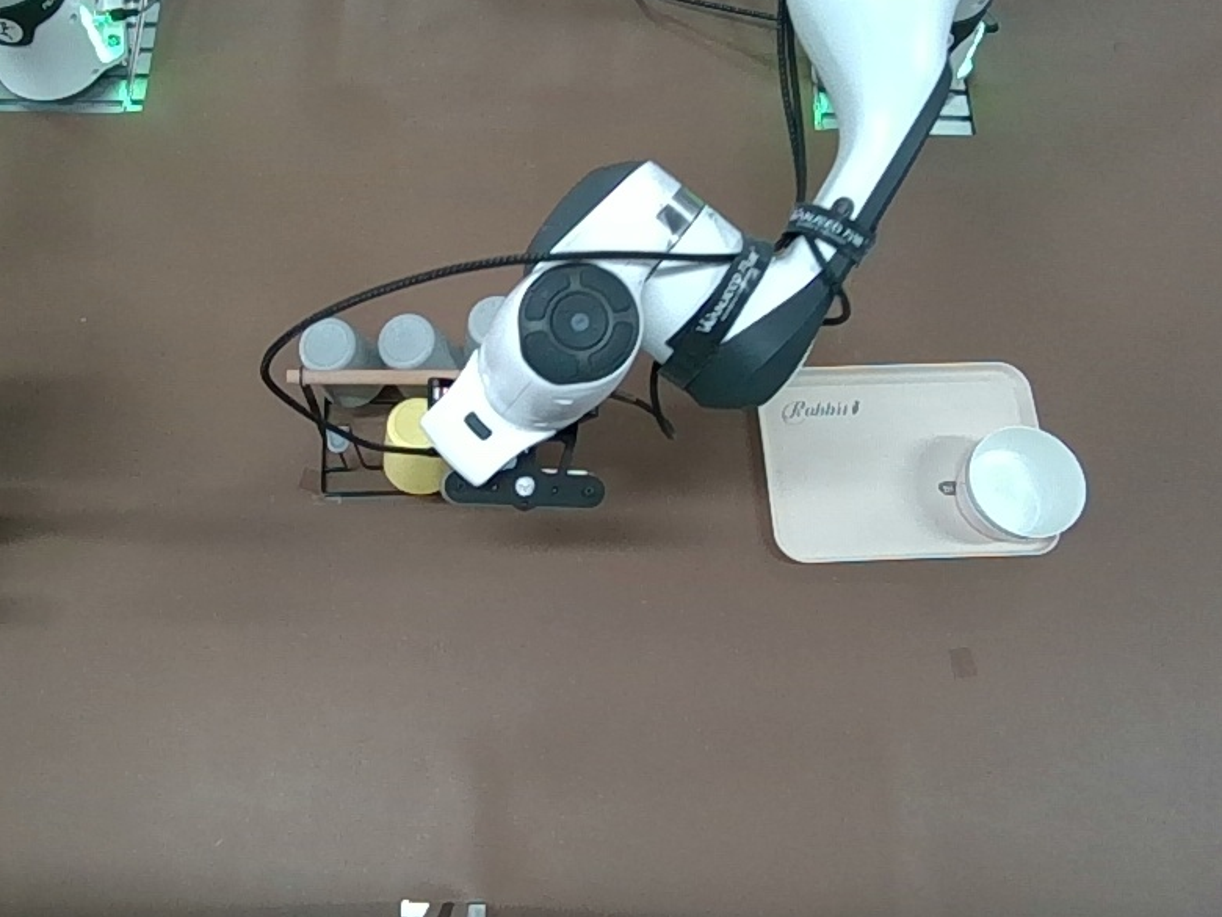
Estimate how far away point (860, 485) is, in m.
1.11
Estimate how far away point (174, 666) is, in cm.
104.7
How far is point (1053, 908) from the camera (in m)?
0.97
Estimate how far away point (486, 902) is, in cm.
96.6
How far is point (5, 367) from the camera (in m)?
1.16
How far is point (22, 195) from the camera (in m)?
1.23
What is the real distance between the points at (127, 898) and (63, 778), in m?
0.13
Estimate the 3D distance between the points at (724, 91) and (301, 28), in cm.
54.2
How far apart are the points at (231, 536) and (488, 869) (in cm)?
42.7
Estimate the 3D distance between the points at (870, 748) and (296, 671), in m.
0.58
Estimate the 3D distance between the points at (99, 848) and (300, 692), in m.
0.24
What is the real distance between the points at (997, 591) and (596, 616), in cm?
42.2
